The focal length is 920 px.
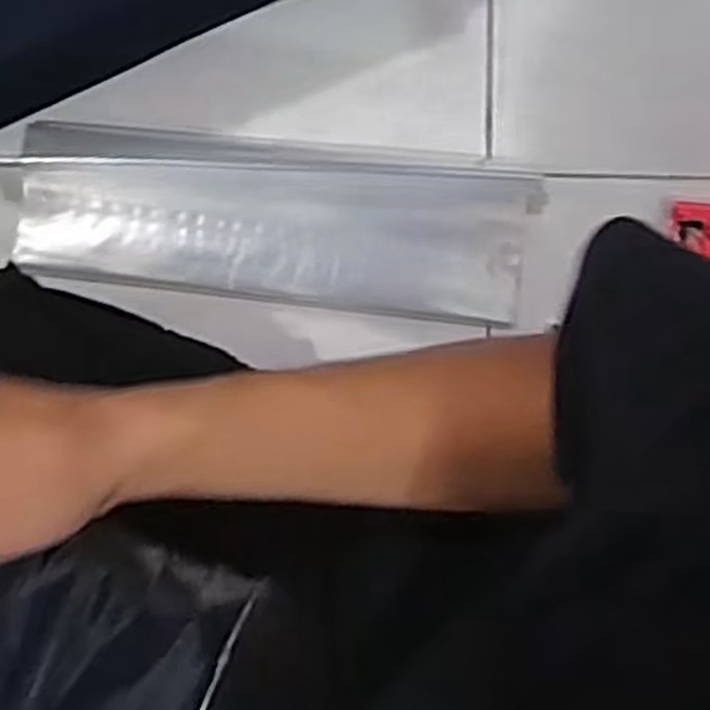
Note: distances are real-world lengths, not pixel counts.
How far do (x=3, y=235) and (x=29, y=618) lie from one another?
33.6 cm

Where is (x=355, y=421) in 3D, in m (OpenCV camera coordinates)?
(-0.001, 0.027, 0.395)

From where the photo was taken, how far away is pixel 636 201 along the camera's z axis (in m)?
0.67

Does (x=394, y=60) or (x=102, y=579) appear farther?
(x=394, y=60)

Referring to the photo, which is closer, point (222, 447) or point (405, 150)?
point (222, 447)

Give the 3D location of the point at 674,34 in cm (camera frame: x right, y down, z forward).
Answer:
(23.3, -23.4, 67.0)

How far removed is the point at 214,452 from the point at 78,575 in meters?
0.07

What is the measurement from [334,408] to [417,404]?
1.40 inches

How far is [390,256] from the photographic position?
654 mm

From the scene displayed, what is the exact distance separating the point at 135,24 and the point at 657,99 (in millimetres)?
378

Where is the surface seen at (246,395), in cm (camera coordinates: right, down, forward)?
(-4.4, 1.6, 37.6)

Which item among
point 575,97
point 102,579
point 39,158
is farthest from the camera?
point 575,97

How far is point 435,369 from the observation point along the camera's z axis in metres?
0.40

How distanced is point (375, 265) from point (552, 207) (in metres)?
0.13

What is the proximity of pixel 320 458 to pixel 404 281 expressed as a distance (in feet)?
0.94

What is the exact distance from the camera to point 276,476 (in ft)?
1.26

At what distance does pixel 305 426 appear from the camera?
1.271 ft

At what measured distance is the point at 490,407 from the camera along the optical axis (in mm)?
400

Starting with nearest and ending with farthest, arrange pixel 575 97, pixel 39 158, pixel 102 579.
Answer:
pixel 102 579, pixel 39 158, pixel 575 97

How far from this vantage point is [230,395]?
1.222ft

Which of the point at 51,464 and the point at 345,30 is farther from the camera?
the point at 345,30

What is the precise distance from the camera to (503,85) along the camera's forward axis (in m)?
0.66

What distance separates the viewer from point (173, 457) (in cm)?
36.1
